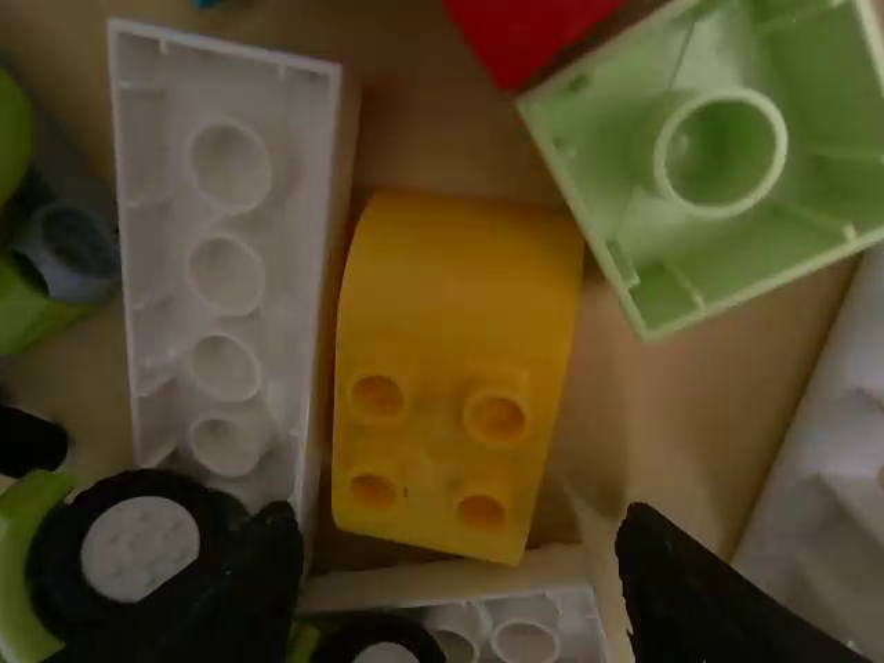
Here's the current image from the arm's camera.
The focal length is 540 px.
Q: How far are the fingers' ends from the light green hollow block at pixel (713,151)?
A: 2.8 inches
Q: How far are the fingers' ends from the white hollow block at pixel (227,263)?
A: 2.3 inches
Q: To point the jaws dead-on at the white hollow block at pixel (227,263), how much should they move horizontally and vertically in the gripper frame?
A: left: 1.4 inches / up: 1.8 inches
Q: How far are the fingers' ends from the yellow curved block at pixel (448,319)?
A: 1.7 inches
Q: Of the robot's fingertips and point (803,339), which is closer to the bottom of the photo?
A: the robot's fingertips
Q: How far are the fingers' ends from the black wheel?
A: 2.0 inches
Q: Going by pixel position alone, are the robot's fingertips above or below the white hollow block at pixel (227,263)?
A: below
